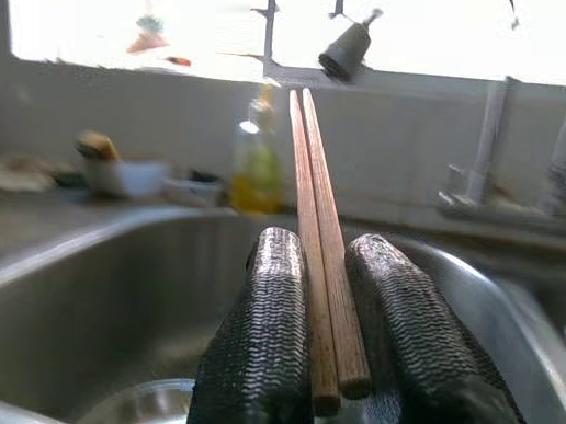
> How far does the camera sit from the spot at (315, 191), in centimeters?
13.2cm
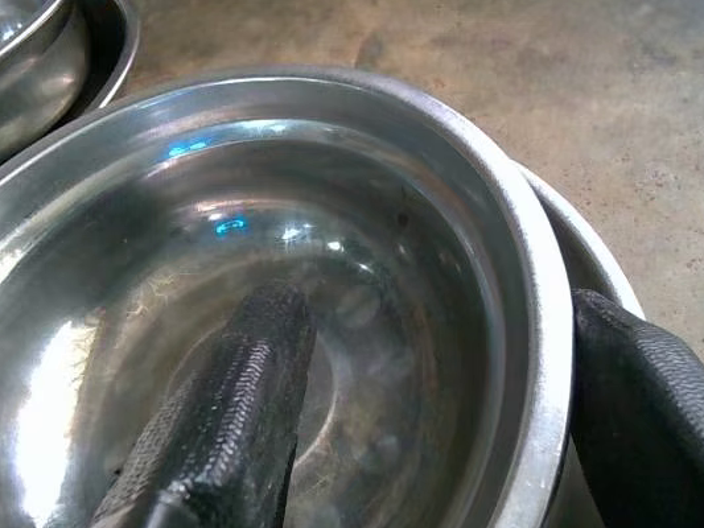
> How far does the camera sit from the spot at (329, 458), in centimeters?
12.7cm
